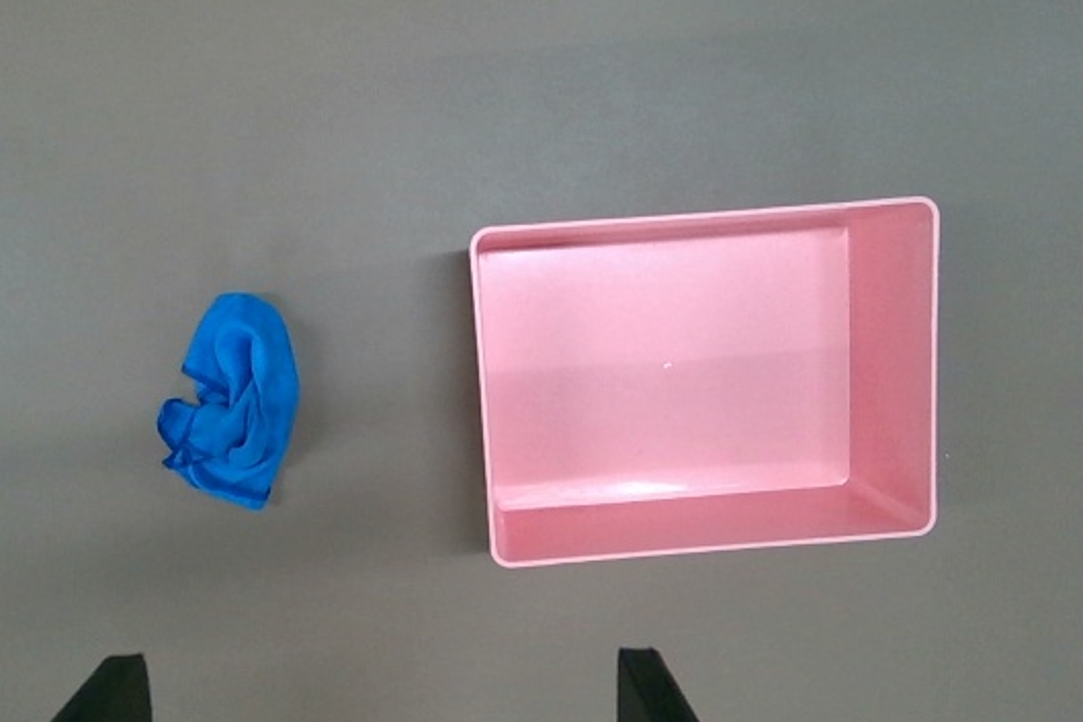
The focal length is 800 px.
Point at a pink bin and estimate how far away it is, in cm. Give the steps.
Location: (707, 383)
Edges: (482, 398), (934, 366)
Span in pixels = √((934 − 482)² + (398 − 366)²) = 453 px
Real span ≈ 33.0 cm
Depth = focal length × real span ÷ span in pixels = 800 × 33.0 ÷ 453 = 58.3 cm
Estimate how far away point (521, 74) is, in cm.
60.8
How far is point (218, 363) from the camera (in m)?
0.61
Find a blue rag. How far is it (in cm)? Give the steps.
Location: (230, 436)
Edges: (201, 487), (270, 306)
Span in pixels = √((270 − 201)² + (487 − 306)²) = 194 px
Real span ≈ 15.1 cm
Depth = focal length × real span ÷ span in pixels = 800 × 15.1 ÷ 194 = 62.3 cm
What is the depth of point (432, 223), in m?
0.62
